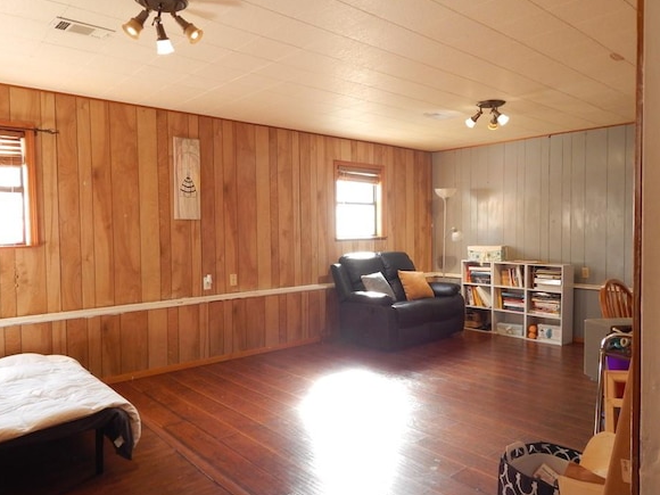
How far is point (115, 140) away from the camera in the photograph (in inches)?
160

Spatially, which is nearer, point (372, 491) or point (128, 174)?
point (372, 491)

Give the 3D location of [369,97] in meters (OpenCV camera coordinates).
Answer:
(0.32, -1.22, 3.96)

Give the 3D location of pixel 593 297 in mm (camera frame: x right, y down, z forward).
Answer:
(2875, 547, 5331)

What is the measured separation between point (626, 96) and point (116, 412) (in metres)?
4.32

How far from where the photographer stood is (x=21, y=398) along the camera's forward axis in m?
2.64

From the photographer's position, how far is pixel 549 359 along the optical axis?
4.70 metres

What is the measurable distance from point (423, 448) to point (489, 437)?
1.47 ft

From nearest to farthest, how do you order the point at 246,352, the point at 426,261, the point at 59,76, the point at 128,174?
the point at 59,76, the point at 128,174, the point at 246,352, the point at 426,261

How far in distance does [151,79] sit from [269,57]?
98 cm

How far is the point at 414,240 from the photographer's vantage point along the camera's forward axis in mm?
6686

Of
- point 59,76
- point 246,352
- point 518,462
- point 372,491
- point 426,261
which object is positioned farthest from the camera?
point 426,261

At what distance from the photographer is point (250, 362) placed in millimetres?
4673

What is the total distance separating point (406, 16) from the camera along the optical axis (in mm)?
2433

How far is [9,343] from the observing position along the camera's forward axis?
11.8 ft

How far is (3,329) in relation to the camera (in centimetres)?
355

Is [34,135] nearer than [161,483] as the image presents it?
No

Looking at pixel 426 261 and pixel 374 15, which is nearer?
pixel 374 15

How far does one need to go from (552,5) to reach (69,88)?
10.8 feet

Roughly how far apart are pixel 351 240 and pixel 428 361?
187 cm

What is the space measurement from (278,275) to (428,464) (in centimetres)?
290

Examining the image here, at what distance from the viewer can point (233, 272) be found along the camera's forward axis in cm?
482

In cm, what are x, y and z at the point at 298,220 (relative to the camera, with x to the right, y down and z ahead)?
(-34, -30, 536)
